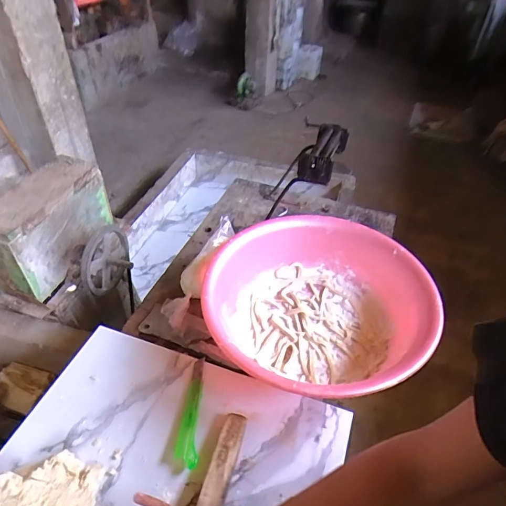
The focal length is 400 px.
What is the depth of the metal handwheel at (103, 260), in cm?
113.2
